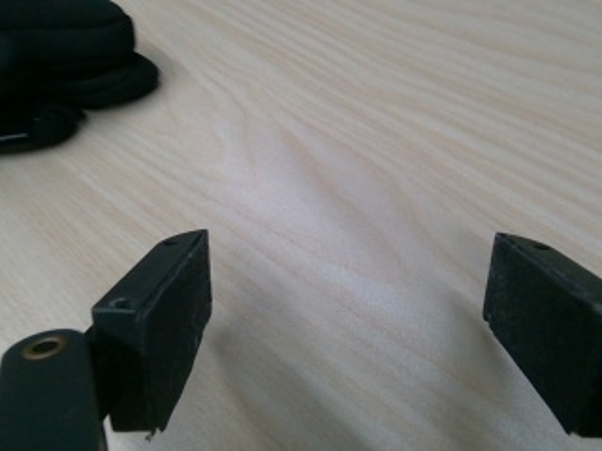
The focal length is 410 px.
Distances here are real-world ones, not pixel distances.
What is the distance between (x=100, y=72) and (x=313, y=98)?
7.7 centimetres

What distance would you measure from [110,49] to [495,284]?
0.469ft

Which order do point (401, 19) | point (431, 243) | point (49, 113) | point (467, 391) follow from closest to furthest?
point (467, 391), point (431, 243), point (49, 113), point (401, 19)

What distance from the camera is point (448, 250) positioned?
0.393 feet

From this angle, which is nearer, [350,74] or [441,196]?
[441,196]

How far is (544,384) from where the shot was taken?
0.072 metres

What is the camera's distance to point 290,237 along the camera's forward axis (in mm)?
124

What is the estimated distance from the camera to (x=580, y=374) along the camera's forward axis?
0.064 meters

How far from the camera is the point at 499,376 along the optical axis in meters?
0.102

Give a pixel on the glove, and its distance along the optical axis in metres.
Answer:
(12, 64), 0.133 metres

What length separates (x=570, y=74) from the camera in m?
0.156

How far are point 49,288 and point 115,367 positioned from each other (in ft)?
0.234

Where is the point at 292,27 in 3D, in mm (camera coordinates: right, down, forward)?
(-4, -86, 176)

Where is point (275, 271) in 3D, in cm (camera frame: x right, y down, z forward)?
(-0.7, 1.3, 11.8)

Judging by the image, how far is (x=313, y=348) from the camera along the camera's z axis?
107 millimetres

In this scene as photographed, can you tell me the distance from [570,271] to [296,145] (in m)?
0.094

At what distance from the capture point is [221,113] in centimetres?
15.1

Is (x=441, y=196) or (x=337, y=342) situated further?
(x=441, y=196)
